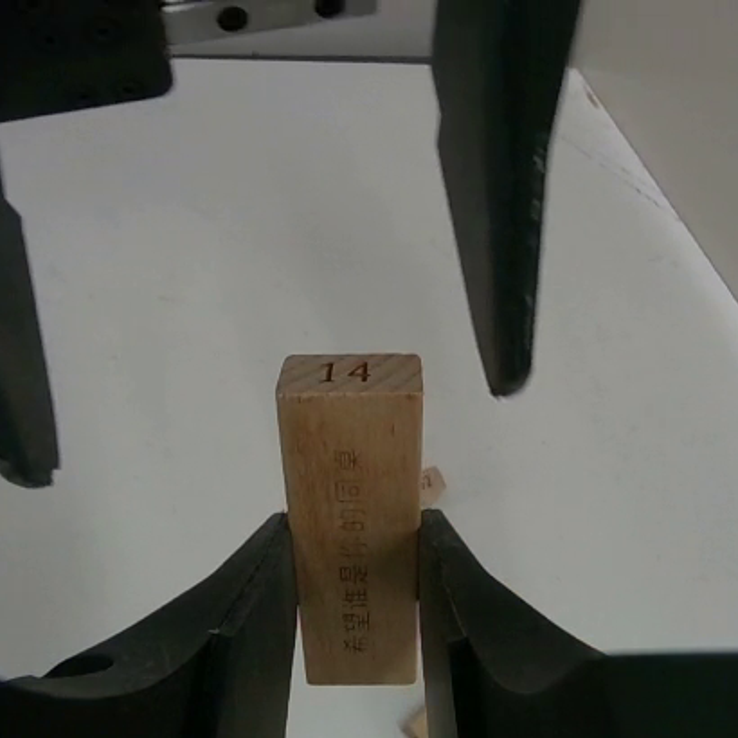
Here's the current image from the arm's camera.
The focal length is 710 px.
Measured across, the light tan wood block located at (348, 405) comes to 0.025 m.
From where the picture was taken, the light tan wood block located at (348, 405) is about 0.123 m away.
